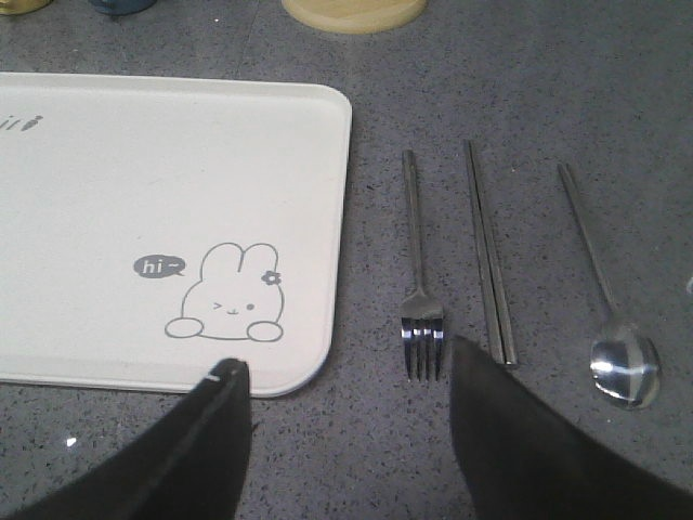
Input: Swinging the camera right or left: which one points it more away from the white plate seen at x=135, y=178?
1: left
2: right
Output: 2
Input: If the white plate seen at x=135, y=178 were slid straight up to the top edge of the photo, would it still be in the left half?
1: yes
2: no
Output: 1
